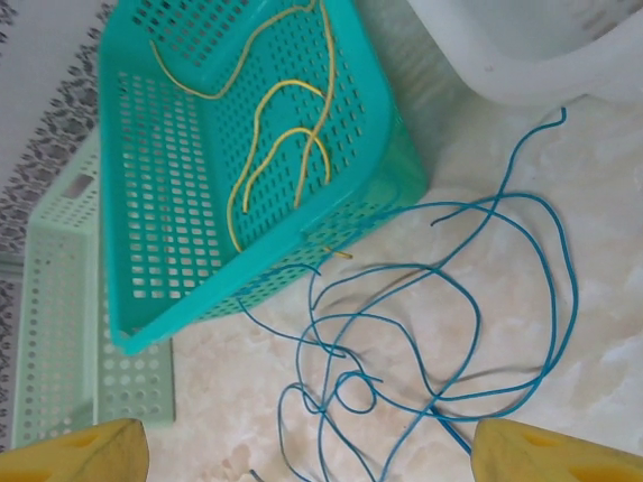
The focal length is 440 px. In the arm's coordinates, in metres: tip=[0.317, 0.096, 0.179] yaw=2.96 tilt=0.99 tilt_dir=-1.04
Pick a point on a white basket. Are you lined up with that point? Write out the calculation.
White basket: at (521, 51)
Spot straight below the gripper: (557, 402)
Gap right in the picture ≈ 0.032 m, ignoring height (the point only appears left of the landing spot because of the viewpoint)
Gap up in the picture ≈ 0.119 m
Picture right, in the arm's axes = (cos(yaw), sin(yaw)) = (cos(2.96), sin(2.96)) = (-0.984, 0.181)
Picture up, in the arm's axes = (-sin(yaw), cos(yaw)) = (-0.181, -0.984)
Move = gap right * picture right + gap up * picture up = 0.032 * (-0.984, 0.181) + 0.119 * (-0.181, -0.984) = (-0.053, -0.111) m
Goal = tip + move = (0.317, 0.096) + (-0.053, -0.111) = (0.264, -0.015) m
Length of the move = sqrt((-0.053)^2 + (-0.111)^2) = 0.123 m
Lined up (within 0.02 m)? 0.123 >= 0.02, so no
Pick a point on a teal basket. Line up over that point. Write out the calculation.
Teal basket: at (176, 148)
Spot straight below the gripper: (557, 402)
Gap right in the picture ≈ -0.296 m
Gap up in the picture ≈ 0.231 m
Picture right, in the arm's axes = (cos(yaw), sin(yaw)) = (cos(2.96), sin(2.96)) = (-0.984, 0.181)
Picture up, in the arm's axes = (-sin(yaw), cos(yaw)) = (-0.181, -0.984)
Move = gap right * picture right + gap up * picture up = -0.296 * (-0.984, 0.181) + 0.231 * (-0.181, -0.984) = (0.249, -0.281) m
Goal = tip + move = (0.317, 0.096) + (0.249, -0.281) = (0.566, -0.185) m
Length of the move = sqrt(0.249^2 + (-0.281)^2) = 0.375 m
Lined up already (within 0.02 m)? 0.375 >= 0.02, so no
